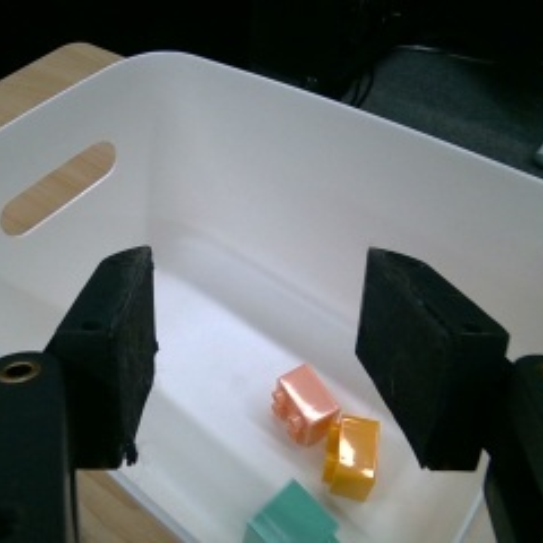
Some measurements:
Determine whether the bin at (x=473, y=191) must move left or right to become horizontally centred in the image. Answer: left
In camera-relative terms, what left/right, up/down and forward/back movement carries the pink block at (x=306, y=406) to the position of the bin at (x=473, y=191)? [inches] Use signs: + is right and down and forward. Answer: (+2.5, -4.1, -1.9)
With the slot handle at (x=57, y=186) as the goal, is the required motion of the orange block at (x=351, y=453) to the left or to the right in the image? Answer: left
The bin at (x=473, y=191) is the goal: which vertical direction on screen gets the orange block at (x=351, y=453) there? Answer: up
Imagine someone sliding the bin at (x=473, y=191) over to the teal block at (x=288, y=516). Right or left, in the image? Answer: left
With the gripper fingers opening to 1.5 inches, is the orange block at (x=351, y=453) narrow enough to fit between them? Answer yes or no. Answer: Yes.
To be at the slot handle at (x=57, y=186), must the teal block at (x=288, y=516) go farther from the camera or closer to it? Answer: farther
